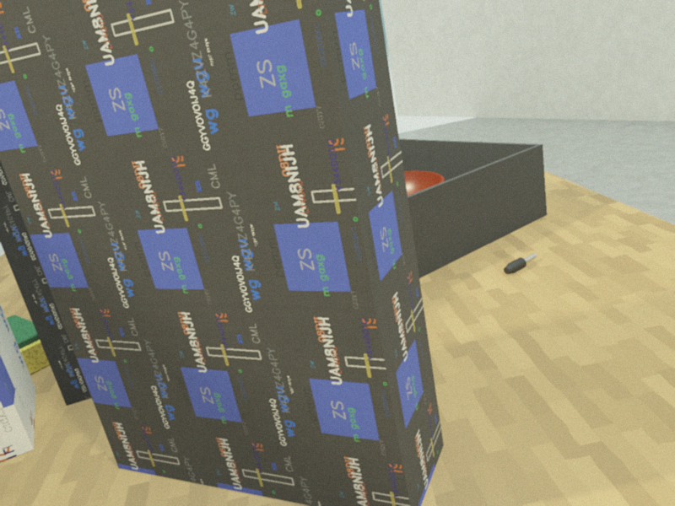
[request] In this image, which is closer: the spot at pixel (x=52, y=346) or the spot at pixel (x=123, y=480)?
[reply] The spot at pixel (x=123, y=480).
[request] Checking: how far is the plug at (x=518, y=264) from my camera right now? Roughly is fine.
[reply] 49 cm.
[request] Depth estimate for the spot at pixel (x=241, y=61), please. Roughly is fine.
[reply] 21 cm.
